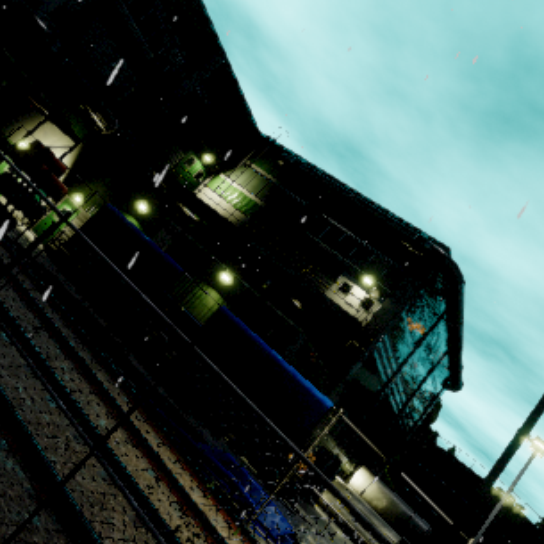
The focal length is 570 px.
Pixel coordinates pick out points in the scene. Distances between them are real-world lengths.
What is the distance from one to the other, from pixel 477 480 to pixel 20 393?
66.9 metres

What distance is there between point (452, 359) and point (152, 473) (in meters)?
36.2

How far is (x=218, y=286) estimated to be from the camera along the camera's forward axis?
25829mm

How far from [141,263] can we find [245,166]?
22.4m

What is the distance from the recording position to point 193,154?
36.7 metres

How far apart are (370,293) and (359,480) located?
15.4 metres

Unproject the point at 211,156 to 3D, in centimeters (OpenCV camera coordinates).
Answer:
(-411, -816, 3824)

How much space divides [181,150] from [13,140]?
1075cm

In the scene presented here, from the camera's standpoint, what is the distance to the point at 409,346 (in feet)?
123

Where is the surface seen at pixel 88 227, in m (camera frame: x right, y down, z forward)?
(-5.75, -1.55, 18.05)

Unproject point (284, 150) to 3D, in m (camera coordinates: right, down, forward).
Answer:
(0.88, -8.65, 38.65)

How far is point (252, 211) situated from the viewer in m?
37.1

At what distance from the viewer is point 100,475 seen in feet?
25.5

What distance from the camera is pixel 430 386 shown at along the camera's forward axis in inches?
1942

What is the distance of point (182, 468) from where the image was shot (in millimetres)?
12097

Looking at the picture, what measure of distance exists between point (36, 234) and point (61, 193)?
1082 centimetres

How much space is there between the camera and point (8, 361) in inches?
332

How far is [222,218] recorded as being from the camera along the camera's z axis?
33367mm
